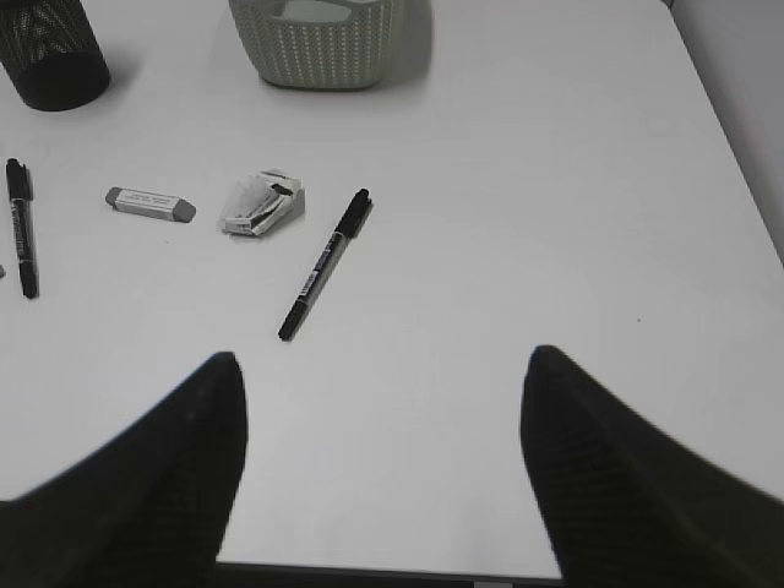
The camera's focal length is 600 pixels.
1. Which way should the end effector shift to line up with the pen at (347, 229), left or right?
left
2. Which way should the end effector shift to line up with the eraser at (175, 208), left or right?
left
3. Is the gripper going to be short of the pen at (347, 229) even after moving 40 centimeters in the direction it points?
No
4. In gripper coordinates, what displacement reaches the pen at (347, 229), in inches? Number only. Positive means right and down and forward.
-1.0, 3.2, 12.3
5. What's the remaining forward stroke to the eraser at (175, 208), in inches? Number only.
13.1
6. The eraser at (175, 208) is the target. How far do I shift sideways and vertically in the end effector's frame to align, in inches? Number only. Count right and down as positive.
-6.0, 2.8
